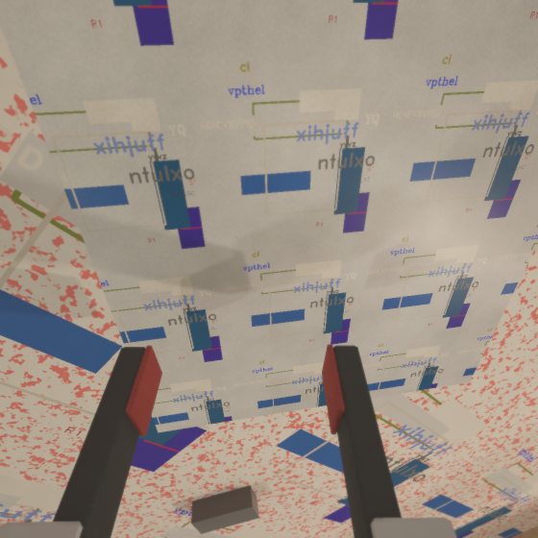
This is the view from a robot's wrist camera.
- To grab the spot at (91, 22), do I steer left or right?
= left
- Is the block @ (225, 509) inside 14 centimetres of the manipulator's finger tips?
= No
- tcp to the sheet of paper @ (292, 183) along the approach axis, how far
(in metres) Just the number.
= 0.043
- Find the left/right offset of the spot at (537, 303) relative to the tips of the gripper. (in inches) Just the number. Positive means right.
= +6.7
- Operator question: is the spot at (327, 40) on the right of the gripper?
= Yes
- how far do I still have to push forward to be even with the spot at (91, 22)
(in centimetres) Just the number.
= 4.1
